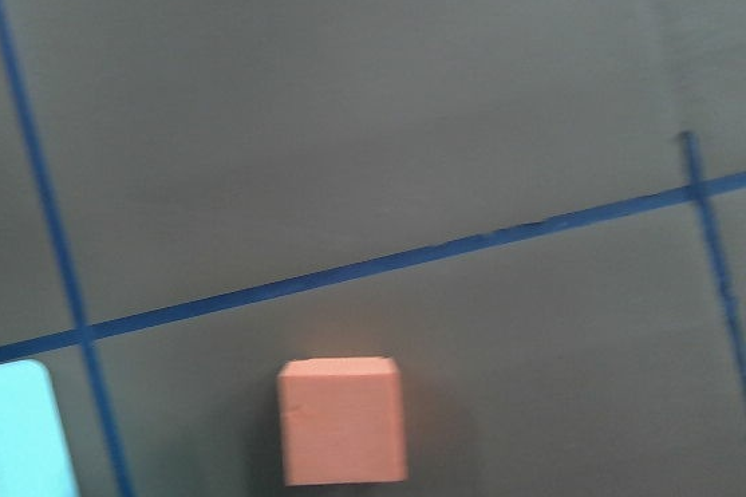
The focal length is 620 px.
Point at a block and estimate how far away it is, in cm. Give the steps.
Position in the image: (339, 403)
Edge pixels: (282, 425), (402, 416)
Size in pixels = sqrt((402 - 282)**2 + (425 - 416)**2) = 120 px
Physical size ~ 6.2 cm
Depth = focal length * physical size / size in pixels = 620 * 6.2 / 120 = 32.0 cm
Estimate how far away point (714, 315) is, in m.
0.361
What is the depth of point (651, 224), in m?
0.361
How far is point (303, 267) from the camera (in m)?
0.367
